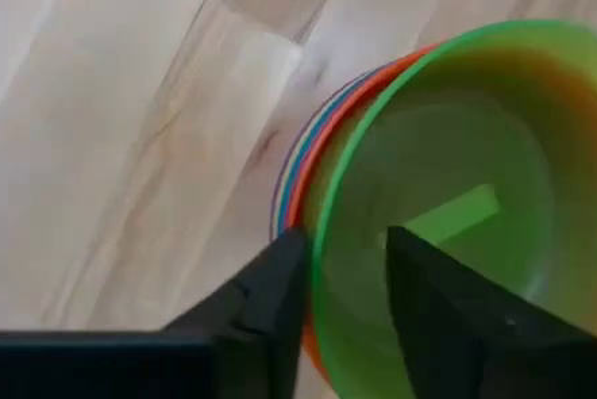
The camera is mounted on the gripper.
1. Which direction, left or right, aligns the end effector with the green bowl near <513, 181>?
right
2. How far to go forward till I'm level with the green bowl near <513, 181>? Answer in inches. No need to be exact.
2
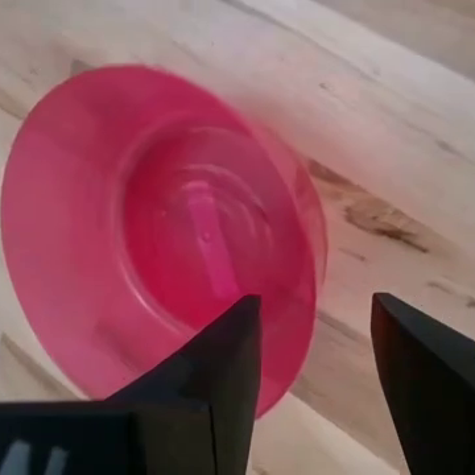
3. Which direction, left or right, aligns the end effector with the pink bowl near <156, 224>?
left
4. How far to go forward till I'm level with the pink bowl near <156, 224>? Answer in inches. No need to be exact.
3
